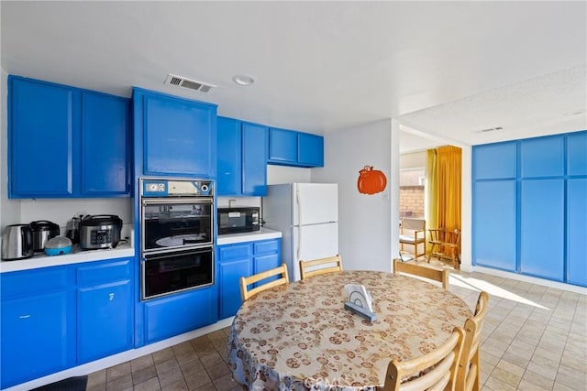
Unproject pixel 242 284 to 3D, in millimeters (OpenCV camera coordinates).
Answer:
(-321, 561, 1541)

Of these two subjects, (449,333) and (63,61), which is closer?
(449,333)

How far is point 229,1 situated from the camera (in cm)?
118

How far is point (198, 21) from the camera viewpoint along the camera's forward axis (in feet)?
4.32

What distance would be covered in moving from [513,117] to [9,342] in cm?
524

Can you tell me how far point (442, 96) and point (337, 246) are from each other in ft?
6.91

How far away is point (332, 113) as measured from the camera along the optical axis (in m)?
2.85

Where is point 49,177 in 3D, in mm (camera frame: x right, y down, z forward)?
(-2017, -152, 2025)

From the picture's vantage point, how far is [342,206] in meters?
3.63

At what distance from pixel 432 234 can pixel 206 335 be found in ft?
16.2

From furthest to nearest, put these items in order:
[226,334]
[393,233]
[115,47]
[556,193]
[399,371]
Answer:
[556,193] > [393,233] > [226,334] > [115,47] > [399,371]

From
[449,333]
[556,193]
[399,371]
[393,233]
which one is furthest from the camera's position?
[556,193]

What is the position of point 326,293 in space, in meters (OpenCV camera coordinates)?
(0.23, 0.67, 1.67)

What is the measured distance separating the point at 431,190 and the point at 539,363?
147 inches

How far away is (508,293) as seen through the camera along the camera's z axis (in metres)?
3.56

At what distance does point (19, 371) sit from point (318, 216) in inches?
113

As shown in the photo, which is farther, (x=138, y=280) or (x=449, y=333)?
(x=138, y=280)

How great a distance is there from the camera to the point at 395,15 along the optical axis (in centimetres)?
126

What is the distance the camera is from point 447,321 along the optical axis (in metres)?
1.31

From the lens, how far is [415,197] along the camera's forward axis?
593 cm

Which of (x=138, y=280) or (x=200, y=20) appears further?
(x=138, y=280)

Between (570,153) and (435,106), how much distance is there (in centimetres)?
277

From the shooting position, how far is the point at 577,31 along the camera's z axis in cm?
140
